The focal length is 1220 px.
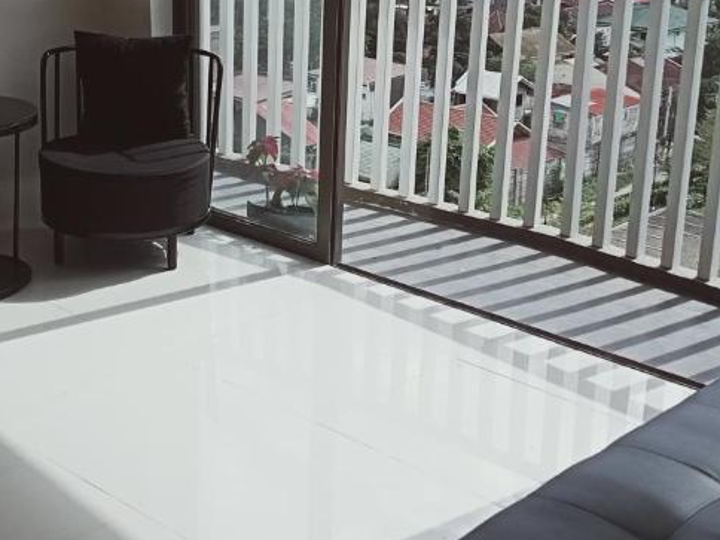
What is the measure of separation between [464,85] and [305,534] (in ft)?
9.07

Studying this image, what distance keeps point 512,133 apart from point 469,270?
0.68m

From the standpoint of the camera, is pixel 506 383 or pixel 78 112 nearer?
pixel 506 383

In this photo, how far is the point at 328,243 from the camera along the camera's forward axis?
4757mm

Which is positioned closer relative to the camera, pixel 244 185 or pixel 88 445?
pixel 88 445

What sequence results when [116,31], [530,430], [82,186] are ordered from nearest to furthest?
[530,430] < [82,186] < [116,31]

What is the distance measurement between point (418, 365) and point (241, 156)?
62.1 inches

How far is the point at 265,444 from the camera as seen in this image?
3.34 meters

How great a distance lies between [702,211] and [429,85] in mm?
1349

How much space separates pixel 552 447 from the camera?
3.42 m

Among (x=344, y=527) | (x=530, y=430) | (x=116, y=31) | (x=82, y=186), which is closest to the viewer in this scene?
(x=344, y=527)

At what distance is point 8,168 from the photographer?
16.3 ft

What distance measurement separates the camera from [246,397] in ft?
11.8

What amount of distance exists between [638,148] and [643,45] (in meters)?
0.40

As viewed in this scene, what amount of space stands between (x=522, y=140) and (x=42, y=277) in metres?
2.05

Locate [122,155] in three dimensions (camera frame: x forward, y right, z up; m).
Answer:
(4.48, -0.88, 0.42)

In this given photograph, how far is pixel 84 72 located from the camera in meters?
4.62

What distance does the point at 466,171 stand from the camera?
5.22 m

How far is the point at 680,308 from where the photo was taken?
452 cm

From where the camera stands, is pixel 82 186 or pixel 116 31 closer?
pixel 82 186

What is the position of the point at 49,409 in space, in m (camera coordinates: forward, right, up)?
(3.46, -0.88, -0.39)

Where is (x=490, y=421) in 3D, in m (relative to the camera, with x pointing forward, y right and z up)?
(3.54, 0.37, -0.43)

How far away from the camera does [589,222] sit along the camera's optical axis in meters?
5.03
